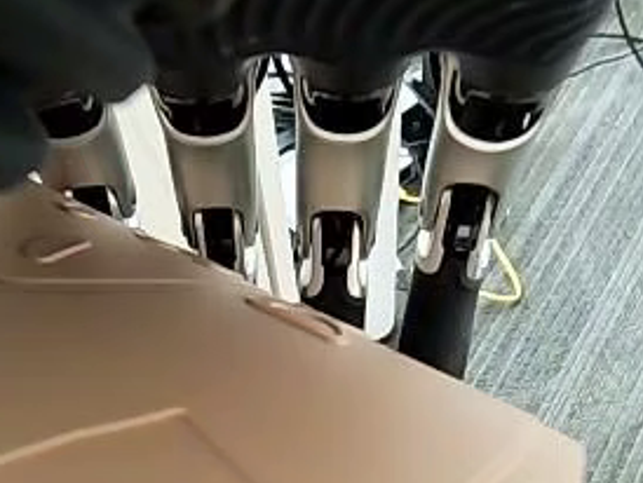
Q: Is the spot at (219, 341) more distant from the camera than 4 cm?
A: yes
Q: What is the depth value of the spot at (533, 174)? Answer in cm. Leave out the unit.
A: 82.6
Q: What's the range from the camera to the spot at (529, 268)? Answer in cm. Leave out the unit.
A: 74.9
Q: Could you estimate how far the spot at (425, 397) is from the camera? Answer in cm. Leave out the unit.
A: 10.0
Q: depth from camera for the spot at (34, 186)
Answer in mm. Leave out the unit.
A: 101
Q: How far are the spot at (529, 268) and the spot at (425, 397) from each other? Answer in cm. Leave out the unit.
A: 67.6
